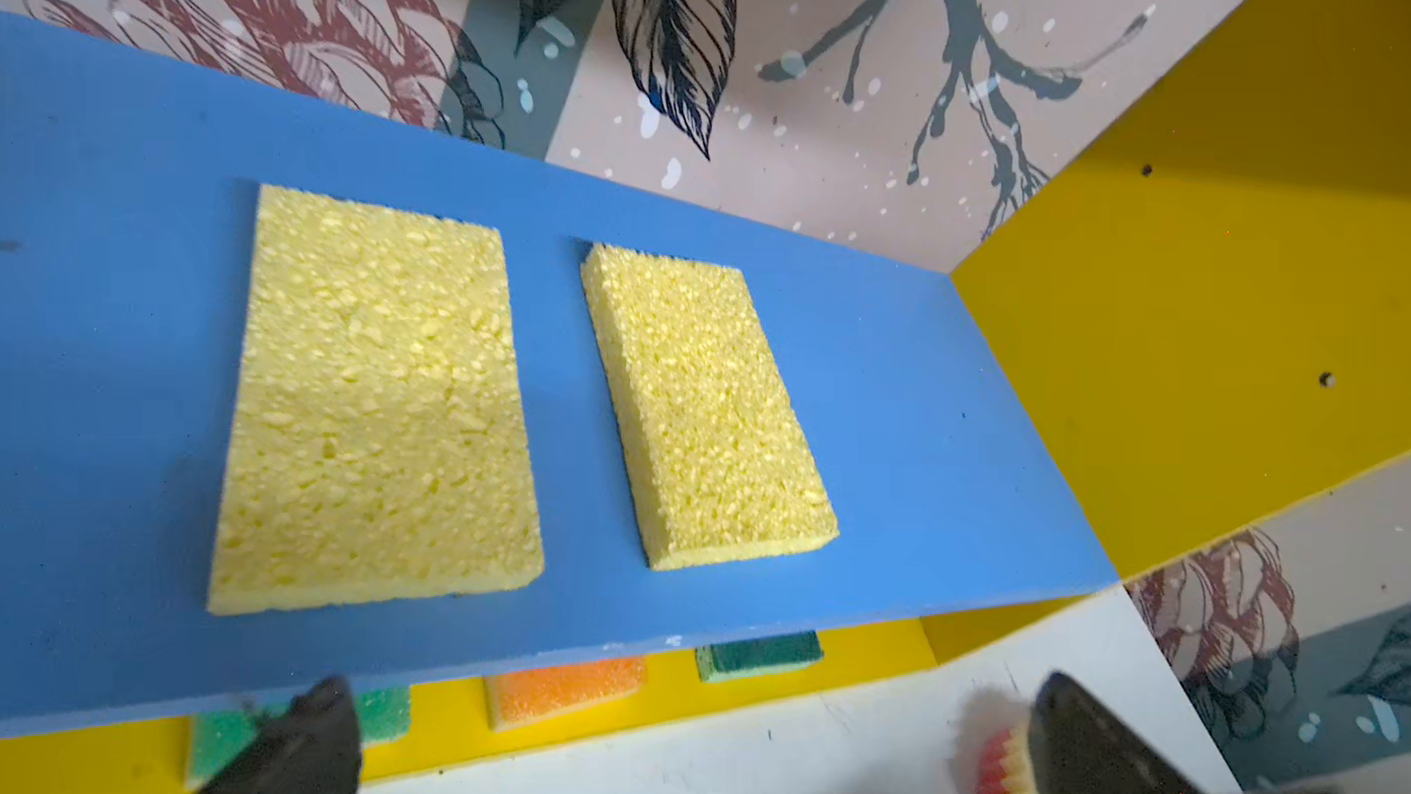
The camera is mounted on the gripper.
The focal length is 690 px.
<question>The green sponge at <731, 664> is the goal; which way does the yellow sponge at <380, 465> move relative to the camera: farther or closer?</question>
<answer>farther</answer>
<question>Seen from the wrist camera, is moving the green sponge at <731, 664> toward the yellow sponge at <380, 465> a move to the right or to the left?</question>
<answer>left</answer>
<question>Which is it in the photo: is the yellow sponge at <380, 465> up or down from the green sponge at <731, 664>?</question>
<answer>up</answer>
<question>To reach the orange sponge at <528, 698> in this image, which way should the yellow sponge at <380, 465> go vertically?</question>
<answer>down</answer>
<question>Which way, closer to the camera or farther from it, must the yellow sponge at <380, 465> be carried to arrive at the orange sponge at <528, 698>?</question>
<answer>farther</answer>
